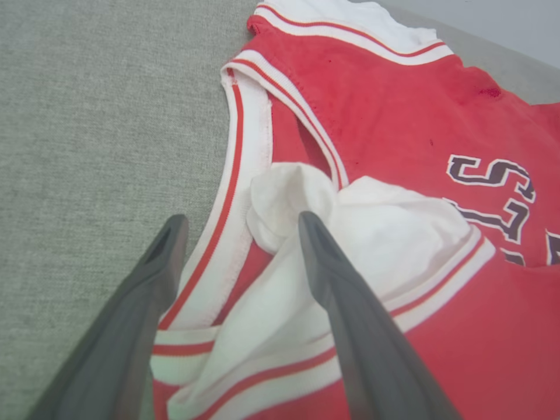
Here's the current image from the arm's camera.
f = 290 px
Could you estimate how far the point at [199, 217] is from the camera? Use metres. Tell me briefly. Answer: It's about 0.131 meters away.
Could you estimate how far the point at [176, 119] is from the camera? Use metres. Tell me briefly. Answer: It's about 0.150 meters away.
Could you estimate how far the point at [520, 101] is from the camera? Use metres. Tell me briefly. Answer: It's about 0.271 meters away.
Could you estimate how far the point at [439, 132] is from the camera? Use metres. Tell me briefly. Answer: It's about 0.208 meters away.
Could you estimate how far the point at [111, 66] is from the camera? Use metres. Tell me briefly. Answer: It's about 0.152 meters away.
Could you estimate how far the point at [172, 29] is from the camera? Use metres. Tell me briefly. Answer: It's about 0.181 meters away.
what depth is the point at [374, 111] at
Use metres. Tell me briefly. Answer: I'd estimate 0.194 meters.
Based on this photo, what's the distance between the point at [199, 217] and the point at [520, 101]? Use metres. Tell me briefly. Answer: ~0.312 meters
